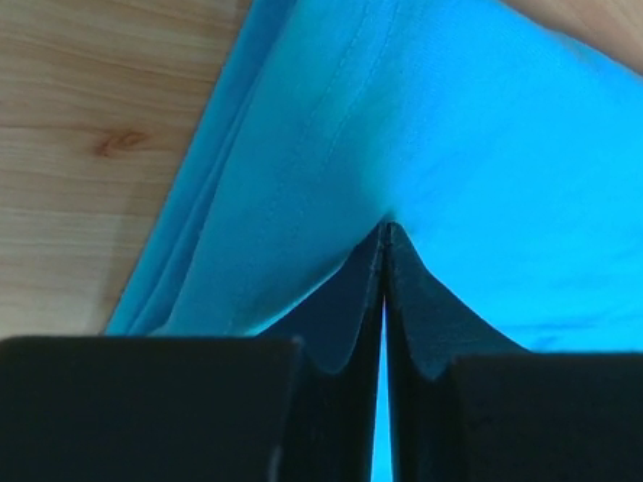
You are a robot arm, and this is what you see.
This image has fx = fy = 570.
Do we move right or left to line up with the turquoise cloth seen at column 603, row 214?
Right.
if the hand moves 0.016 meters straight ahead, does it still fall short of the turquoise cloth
Yes.
